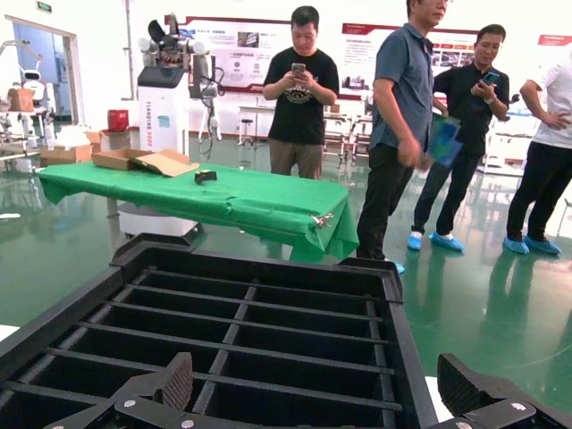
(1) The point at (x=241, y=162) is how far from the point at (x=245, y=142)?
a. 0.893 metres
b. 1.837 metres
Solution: b
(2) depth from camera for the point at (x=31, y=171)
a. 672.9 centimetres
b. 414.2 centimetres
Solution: b
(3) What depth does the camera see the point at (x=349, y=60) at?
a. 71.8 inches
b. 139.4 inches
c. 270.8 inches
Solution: c
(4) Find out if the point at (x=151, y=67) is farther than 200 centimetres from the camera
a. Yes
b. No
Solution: a
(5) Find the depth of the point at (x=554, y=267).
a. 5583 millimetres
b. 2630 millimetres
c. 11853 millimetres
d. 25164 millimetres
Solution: b
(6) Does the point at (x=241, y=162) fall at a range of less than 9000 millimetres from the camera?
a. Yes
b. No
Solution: a
